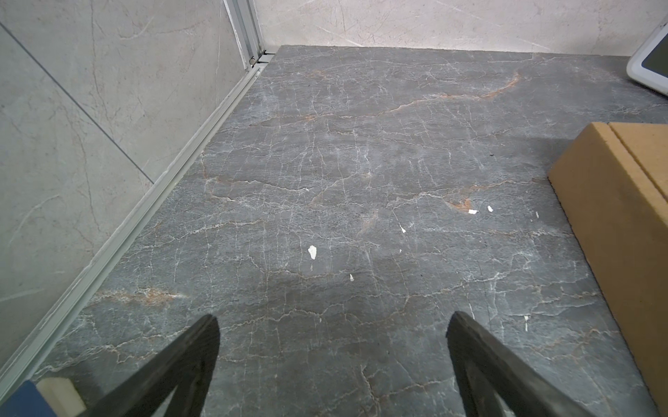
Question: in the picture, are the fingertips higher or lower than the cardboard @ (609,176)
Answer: lower

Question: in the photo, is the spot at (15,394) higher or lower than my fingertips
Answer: lower

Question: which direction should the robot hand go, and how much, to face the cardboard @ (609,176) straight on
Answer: right 18 centimeters; up 3 centimeters

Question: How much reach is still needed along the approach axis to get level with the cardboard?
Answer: 8 centimeters

